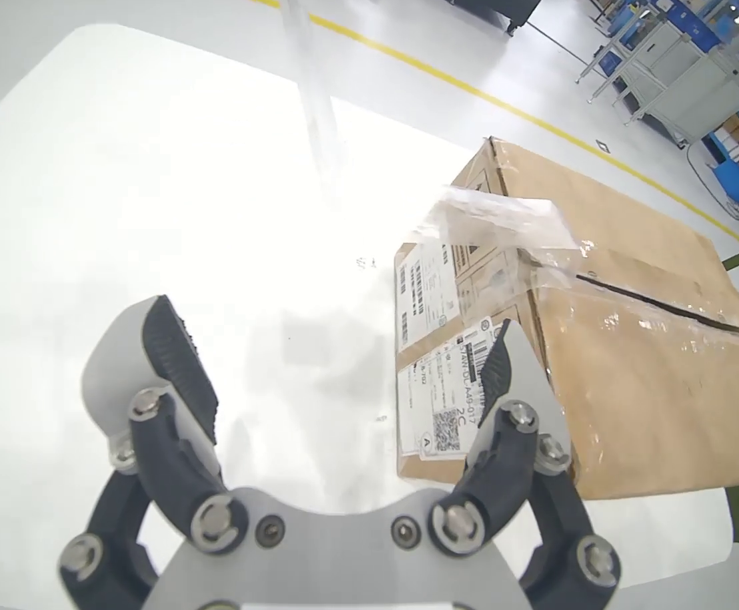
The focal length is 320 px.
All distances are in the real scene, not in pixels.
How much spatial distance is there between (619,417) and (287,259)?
0.284m

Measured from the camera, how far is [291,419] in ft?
0.854

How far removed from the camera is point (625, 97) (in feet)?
11.433

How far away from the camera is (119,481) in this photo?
7.3 centimetres

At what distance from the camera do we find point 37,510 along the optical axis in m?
0.170

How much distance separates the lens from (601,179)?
2.318 metres

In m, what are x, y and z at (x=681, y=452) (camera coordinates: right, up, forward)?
(0.180, -0.084, 0.181)

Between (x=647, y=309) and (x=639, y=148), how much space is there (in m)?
3.906

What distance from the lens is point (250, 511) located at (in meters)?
0.061

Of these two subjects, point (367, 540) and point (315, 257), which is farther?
point (315, 257)

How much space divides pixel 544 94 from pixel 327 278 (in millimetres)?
3130

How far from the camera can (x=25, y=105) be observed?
273 millimetres

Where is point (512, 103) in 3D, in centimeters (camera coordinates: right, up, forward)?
(99.9, 140.3, 225.4)

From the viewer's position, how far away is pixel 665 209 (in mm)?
2624

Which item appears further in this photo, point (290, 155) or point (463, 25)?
point (463, 25)

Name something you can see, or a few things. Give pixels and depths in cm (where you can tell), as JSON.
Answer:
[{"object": "white table", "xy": [124, 185], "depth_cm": 28.4}, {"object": "box", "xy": [625, 365], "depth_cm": 18.8}, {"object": "clear tape", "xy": [505, 213]}]

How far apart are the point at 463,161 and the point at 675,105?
432.5 cm

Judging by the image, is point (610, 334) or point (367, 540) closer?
point (367, 540)
